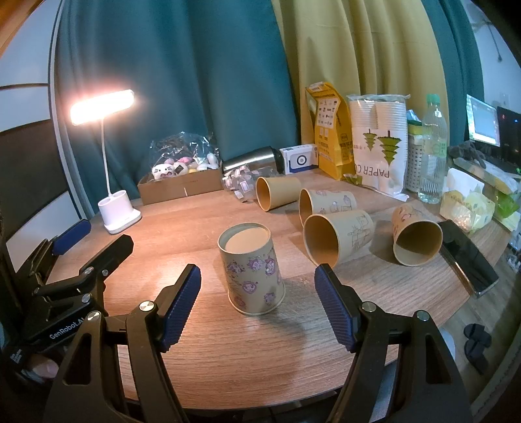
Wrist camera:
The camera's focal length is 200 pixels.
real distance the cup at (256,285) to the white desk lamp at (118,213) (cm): 43.7
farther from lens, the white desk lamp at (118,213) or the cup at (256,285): white desk lamp
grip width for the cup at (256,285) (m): 0.053
